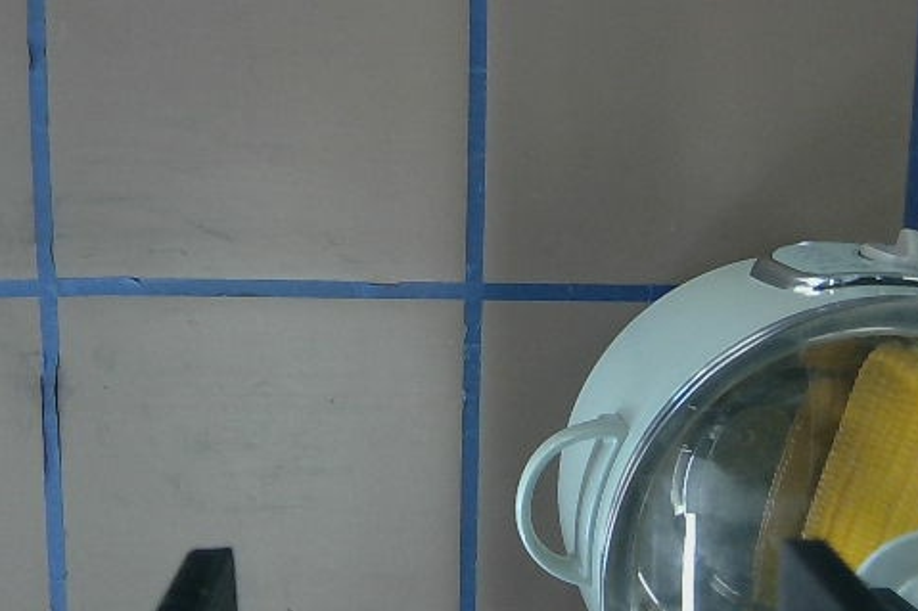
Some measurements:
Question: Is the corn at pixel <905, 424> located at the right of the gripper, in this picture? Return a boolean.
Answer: true

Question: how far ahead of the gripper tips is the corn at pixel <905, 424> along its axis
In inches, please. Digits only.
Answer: 9.4

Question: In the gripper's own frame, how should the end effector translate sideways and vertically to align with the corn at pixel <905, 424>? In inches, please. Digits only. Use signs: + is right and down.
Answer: [8.0, 1.9]

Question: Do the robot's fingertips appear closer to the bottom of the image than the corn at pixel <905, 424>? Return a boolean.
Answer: true

